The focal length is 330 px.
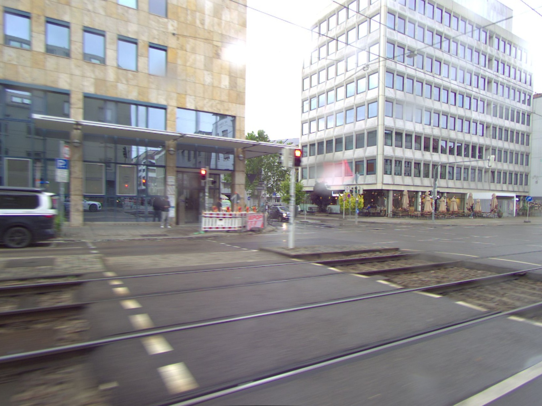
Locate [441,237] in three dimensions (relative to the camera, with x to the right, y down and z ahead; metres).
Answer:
(8.39, 1.61, 16.65)

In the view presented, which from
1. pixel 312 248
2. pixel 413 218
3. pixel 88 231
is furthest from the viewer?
pixel 413 218

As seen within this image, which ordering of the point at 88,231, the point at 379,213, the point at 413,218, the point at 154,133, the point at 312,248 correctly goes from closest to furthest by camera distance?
the point at 312,248 < the point at 88,231 < the point at 154,133 < the point at 413,218 < the point at 379,213

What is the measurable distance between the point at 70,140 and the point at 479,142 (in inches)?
2145

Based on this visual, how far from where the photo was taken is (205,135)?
18322 millimetres

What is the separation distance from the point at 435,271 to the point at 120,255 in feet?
26.9

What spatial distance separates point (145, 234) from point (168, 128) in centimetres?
702

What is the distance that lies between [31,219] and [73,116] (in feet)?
26.6

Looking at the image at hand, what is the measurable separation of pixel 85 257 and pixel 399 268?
25.7 feet

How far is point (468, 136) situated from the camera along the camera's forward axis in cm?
4947

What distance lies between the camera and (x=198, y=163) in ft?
68.4

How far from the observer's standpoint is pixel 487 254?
10869mm

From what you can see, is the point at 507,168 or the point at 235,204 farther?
the point at 507,168

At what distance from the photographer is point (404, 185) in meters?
42.1

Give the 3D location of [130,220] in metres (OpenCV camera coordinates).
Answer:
(-7.99, 0.95, 18.71)

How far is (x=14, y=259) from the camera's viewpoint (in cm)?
741

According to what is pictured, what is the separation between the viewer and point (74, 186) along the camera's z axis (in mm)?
17103

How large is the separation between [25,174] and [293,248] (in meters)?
14.2

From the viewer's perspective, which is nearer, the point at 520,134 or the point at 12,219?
the point at 12,219

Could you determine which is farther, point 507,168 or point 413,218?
point 507,168

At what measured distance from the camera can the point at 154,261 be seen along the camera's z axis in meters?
8.07

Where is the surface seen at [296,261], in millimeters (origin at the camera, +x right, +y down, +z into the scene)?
(634, 1436, 8462)

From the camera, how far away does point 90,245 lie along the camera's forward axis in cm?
1139
